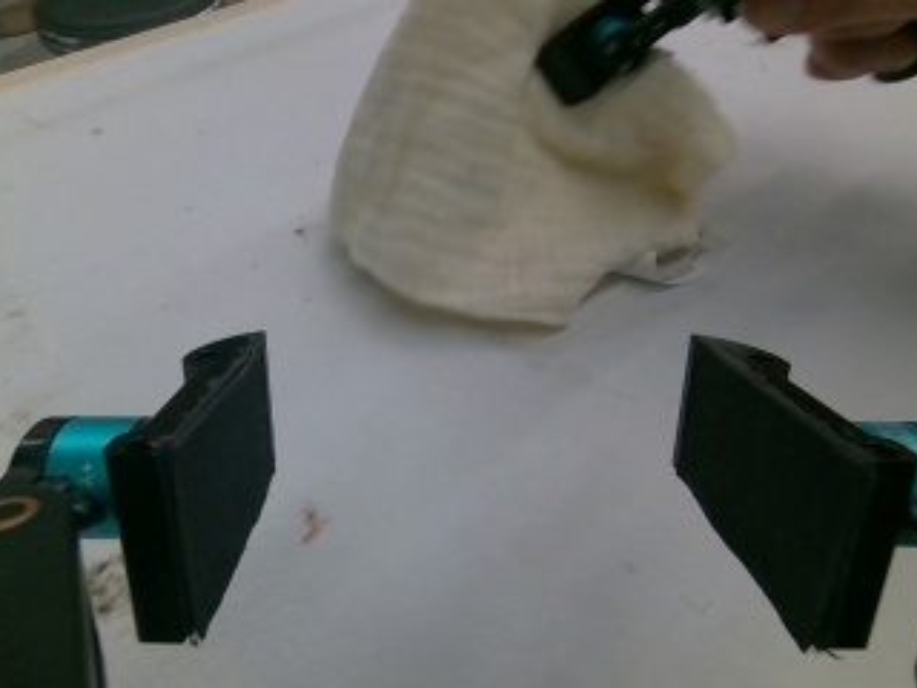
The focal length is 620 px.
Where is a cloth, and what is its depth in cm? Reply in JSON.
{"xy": [497, 187], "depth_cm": 22.8}
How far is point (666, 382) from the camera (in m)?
0.208
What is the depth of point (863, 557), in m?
0.069
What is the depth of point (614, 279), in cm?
24.4
